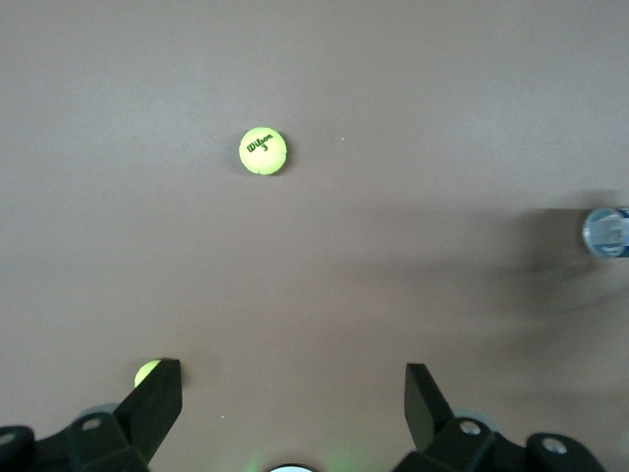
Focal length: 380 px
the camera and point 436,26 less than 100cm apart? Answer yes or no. yes
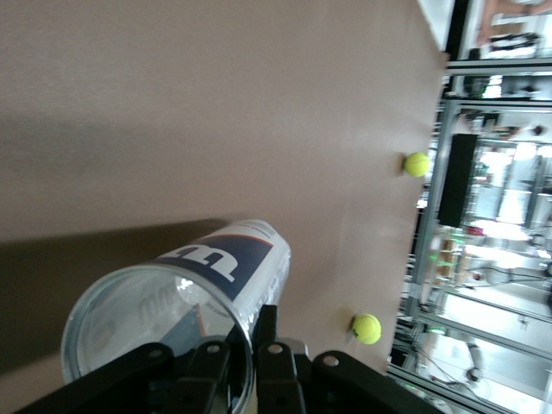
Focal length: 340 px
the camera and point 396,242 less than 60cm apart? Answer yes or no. no
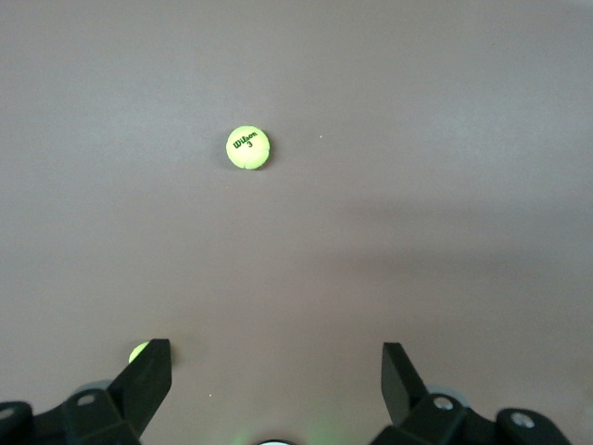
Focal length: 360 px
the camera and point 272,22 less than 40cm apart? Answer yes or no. no
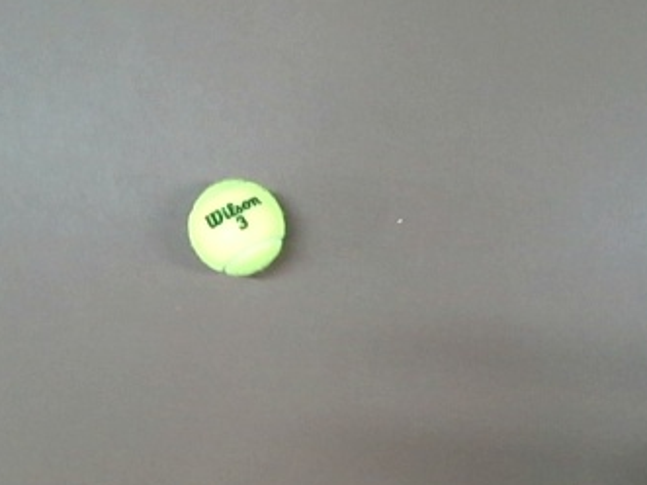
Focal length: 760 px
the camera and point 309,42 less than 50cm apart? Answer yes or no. no
